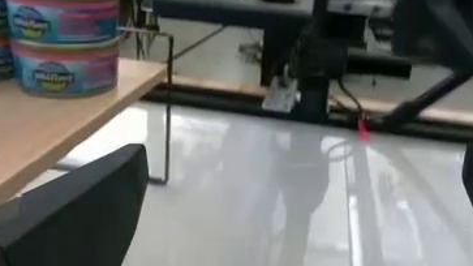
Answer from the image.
the tuna can at pixel (61, 69) offset left or right of the fingertips (meters; count right as positive)	-0.169
remaining gripper advance to the tuna can at pixel (61, 69) (meters)	0.209
